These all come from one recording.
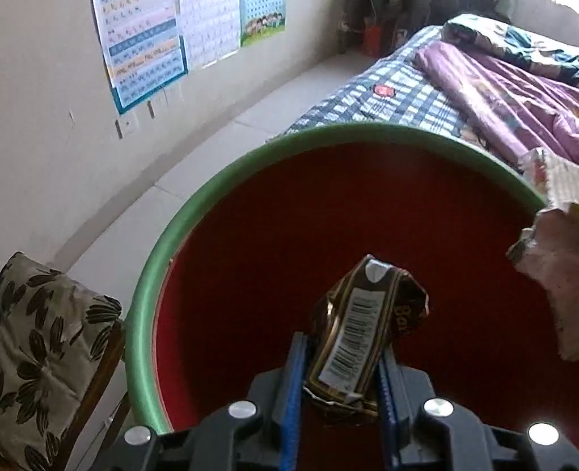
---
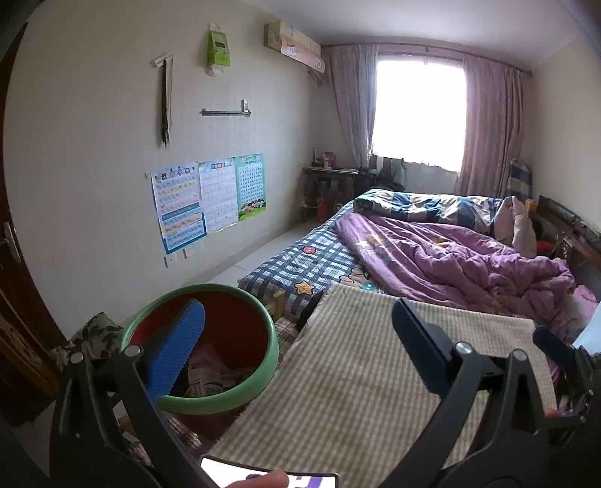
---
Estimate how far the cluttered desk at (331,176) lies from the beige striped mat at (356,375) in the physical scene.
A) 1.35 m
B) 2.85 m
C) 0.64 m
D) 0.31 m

B) 2.85 m

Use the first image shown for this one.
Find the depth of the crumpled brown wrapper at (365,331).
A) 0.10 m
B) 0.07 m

A) 0.10 m

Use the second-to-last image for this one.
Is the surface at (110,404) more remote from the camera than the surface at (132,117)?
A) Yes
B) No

B) No

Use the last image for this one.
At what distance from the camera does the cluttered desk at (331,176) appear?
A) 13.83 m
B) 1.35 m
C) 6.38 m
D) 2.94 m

D) 2.94 m

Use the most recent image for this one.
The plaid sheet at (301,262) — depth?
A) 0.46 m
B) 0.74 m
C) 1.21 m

C) 1.21 m

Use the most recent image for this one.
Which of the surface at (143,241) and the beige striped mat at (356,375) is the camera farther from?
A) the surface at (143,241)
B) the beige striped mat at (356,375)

A) the surface at (143,241)

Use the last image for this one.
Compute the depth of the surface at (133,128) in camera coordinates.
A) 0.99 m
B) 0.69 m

A) 0.99 m

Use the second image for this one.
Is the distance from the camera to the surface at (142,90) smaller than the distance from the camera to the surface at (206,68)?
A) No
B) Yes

B) Yes

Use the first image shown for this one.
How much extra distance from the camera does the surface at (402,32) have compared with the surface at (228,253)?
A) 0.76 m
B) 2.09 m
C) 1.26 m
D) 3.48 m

B) 2.09 m

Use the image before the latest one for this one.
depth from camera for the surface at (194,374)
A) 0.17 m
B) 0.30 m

A) 0.17 m

